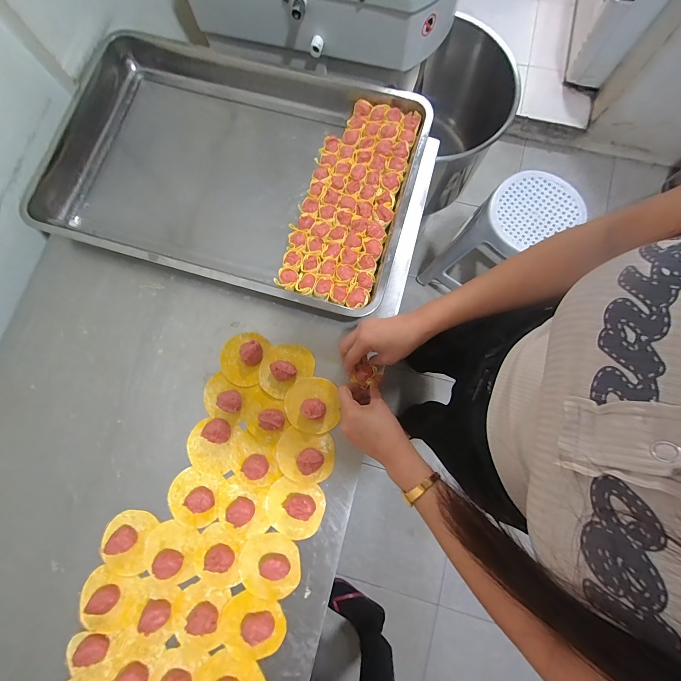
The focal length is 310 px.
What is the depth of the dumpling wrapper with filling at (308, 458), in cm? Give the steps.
Edges: (275, 455), (335, 455)
Real size ≈ 8.5 cm
Size in pixels = 335 - 275 = 60 px
Depth = focal length * real size / size in pixels = 310 * 8.5 / 60 = 43.9 cm
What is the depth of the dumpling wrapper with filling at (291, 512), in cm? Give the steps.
Edges: (295, 482), (295, 541)
Real size ≈ 8.3 cm
Size in pixels = 541 - 482 = 59 px
Depth = focal length * real size / size in pixels = 310 * 8.3 / 59 = 43.6 cm
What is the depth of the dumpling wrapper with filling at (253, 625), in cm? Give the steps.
Edges: (220, 614), (284, 638)
Real size ≈ 9.0 cm
Size in pixels = sqrt((284 - 220)^2 + (638 - 614)^2) = 68 px
Depth = focal length * real size / size in pixels = 310 * 9.0 / 68 = 41.0 cm
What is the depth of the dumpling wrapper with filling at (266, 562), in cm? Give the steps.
Edges: (273, 532), (273, 600)
Real size ≈ 9.3 cm
Size in pixels = 600 - 532 = 68 px
Depth = focal length * real size / size in pixels = 310 * 9.3 / 68 = 42.4 cm
